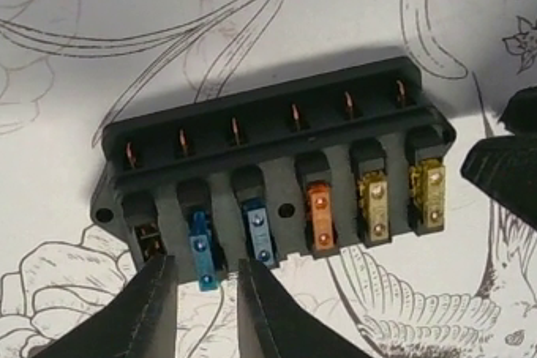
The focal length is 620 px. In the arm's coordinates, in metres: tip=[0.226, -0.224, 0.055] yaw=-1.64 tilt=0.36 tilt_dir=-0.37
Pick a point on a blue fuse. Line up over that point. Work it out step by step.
Blue fuse: at (199, 220)
Where the gripper would land: (180, 214)
Offset right in the image ≈ 0.005 m
Offset up in the image ≈ -0.001 m
Image right, in the arm's axes = (cos(yaw), sin(yaw)) = (cos(-1.64), sin(-1.64)) = (-0.069, -0.998)
Image up, in the arm's axes = (-sin(yaw), cos(yaw)) = (0.998, -0.069)
Move = offset right * image right + offset up * image up = 0.005 * (-0.069, -0.998) + (-0.001) * (0.998, -0.069) = (-0.001, -0.005) m
New position = tip + move = (0.226, -0.224) + (-0.001, -0.005) = (0.225, -0.229) m
Length of the move = sqrt((-0.001)^2 + (-0.005)^2) = 0.005 m
Lined up before moving (within 0.02 m)? 0.005 < 0.02, so yes
